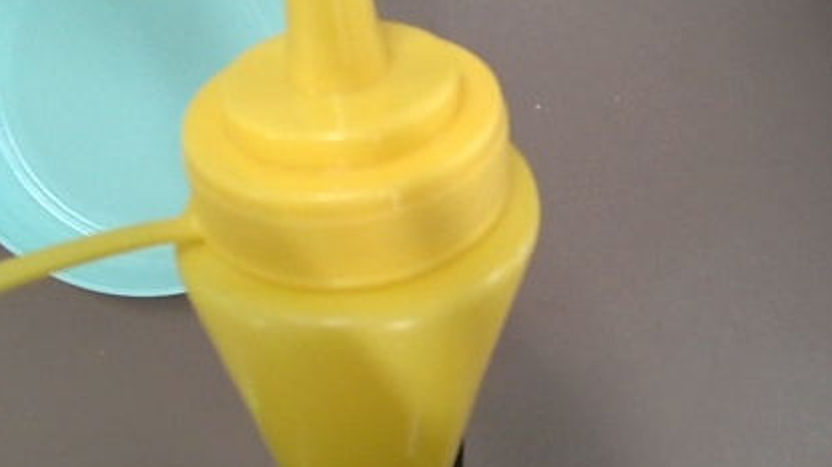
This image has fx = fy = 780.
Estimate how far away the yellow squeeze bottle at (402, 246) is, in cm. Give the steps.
Actual span ≈ 3.7 cm
Edges: (191, 182), (517, 281)
Apparent span = √((517 - 191)² + (281 - 182)²) = 341 px
Depth = focal length × actual span / apparent span = 780 × 3.7 / 341 = 8.5 cm
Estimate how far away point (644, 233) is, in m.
0.370
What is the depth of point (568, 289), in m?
0.373
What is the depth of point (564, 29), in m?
0.362
